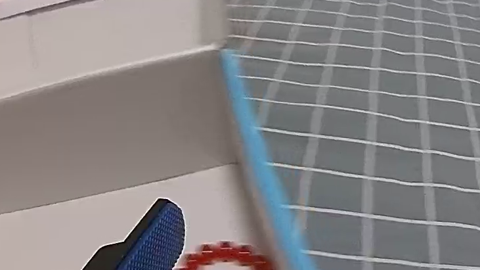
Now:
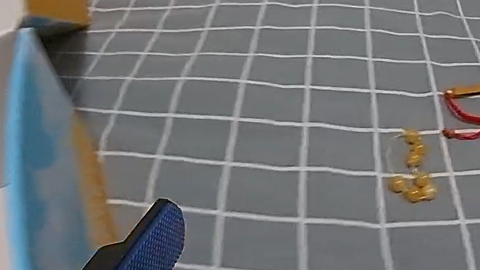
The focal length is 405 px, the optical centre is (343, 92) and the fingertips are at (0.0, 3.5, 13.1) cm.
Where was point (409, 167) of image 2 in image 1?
out of view
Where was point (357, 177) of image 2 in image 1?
[467, 193]
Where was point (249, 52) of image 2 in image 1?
[372, 89]
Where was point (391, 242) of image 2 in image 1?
out of view
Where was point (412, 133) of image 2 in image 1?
out of view
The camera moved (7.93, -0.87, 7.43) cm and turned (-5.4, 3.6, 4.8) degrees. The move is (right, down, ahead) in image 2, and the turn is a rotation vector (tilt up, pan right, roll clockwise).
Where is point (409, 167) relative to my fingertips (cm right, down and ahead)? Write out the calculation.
In image 1: out of view, so can't triangulate
Estimated depth ≈ 26.1 cm
Right of the camera = (x - centre x) * depth / focal length = (409 - 343) * 26.1 / 405 = 4.3 cm
Down from the camera = (y - centre y) * depth / focal length = (167 - 92) * 26.1 / 405 = 4.8 cm
From the fingertips = (right, down, depth) - fingertips = (4.3, 4.8, 26.1) - (0.0, 3.5, 13.1) = (4.3, 1.3, 13.0) cm
Between the fingers? no
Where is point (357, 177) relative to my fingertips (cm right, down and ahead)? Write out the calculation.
In image 1: (467, 193)
Lens distortion: too large to triangulate
Estimated depth ≈ 25.3 cm
Right of the camera = (x - centre x) * depth / focal length = (357 - 343) * 25.3 / 405 = 0.9 cm
Down from the camera = (y - centre y) * depth / focal length = (177 - 92) * 25.3 / 405 = 5.3 cm
From the fingertips = (right, down, depth) - fingertips = (0.9, 5.3, 25.3) - (0.0, 3.5, 13.1) = (0.9, 1.8, 12.2) cm
Between the fingers? no
